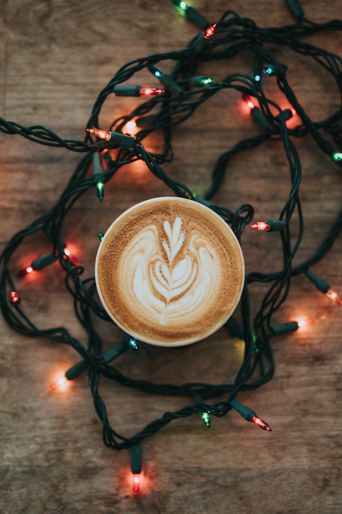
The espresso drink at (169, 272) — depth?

It's roughly 10.9 in from the lens.

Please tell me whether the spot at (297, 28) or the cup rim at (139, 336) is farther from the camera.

The spot at (297, 28) is farther.

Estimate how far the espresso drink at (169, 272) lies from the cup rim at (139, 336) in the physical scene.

Roughly 1.6 in.

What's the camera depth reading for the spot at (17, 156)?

12.9 in from the camera.

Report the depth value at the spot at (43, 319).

Around 12.7 in.

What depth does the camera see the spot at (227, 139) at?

About 13.0 in.

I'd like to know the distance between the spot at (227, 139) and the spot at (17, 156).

5.8 in

